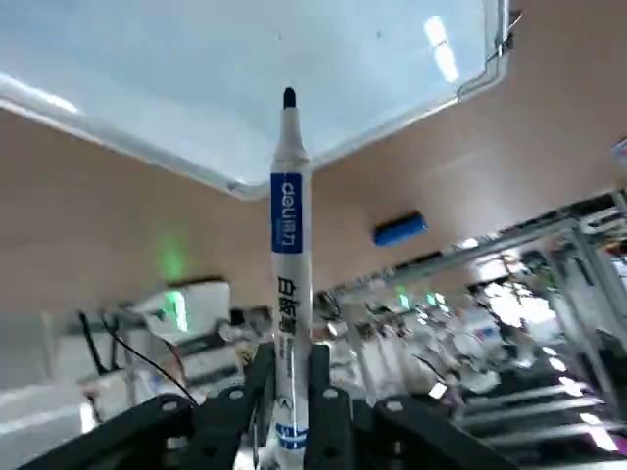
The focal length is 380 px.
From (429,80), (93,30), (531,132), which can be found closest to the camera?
(93,30)

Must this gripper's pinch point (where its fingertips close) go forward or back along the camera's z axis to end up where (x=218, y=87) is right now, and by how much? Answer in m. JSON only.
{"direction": "forward", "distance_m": 0.114}

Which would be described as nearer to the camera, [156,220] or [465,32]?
[465,32]

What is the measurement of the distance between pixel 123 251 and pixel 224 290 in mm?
330

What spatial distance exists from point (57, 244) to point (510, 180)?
72.9 centimetres

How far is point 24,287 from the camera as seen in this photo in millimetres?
551

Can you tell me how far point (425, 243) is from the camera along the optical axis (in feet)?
3.419

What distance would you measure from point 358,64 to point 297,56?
0.051 m

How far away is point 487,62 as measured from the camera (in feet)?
1.059

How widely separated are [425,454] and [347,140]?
33.5 centimetres

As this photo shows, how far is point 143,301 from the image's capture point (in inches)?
31.11

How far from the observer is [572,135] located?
57.5cm

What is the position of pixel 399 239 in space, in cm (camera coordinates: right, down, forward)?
(17.2, -0.2, 78.1)

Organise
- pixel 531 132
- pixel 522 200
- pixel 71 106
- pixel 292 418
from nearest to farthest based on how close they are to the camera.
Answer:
pixel 292 418
pixel 71 106
pixel 531 132
pixel 522 200

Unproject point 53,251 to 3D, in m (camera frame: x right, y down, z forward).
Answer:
(-0.322, 0.013, 0.464)

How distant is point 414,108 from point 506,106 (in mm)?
140

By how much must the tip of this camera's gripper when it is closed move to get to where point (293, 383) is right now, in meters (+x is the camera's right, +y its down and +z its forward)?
(0.000, 0.002, -0.017)

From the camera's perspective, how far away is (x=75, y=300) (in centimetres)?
68.5

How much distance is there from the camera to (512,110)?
1.452 ft

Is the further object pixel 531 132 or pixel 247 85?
pixel 531 132

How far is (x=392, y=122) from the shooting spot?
0.375 metres

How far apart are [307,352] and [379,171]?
15.84 inches

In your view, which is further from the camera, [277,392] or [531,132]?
[531,132]

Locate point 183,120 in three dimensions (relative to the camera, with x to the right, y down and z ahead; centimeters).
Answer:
(-10.2, -9.3, 29.4)

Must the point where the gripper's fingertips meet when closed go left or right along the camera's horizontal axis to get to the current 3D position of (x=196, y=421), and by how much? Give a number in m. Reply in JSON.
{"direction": "left", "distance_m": 0.023}

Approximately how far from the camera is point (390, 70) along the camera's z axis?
0.992ft

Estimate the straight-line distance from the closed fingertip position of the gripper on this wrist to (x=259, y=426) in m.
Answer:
0.042
